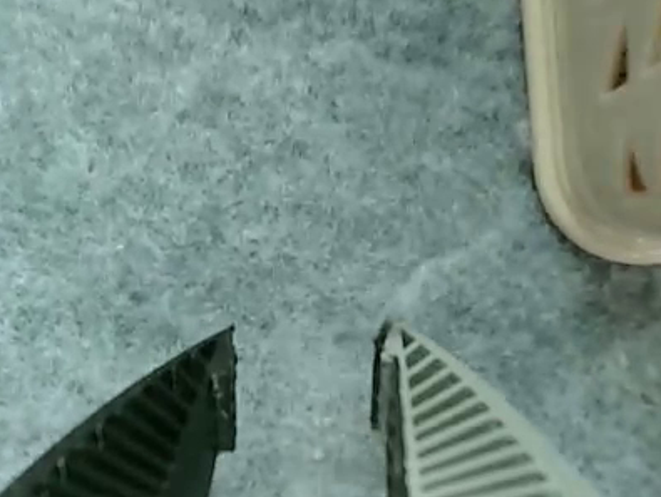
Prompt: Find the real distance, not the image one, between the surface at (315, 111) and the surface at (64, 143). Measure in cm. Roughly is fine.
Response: 5cm.

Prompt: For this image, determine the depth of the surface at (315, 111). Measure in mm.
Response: 143mm.

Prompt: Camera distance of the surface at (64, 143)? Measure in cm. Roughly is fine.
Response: 14cm.

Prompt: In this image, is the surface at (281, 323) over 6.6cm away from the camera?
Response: Yep.

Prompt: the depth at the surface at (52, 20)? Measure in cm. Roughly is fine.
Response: 14cm.

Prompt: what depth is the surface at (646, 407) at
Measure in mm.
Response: 142mm.

